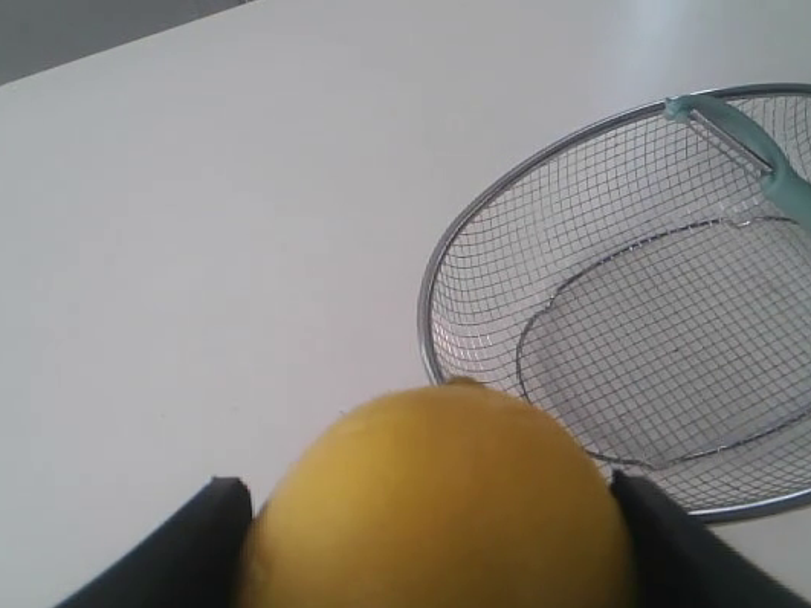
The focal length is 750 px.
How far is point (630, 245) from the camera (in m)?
0.431
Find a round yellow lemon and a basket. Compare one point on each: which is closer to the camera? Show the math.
Round yellow lemon: at (440, 581), depth ≈ 8.5 cm
Basket: at (623, 286), depth ≈ 42.2 cm
Compare the depths: 8.5 < 42.2
Closer: round yellow lemon
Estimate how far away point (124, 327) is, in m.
0.437
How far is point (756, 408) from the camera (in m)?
0.381
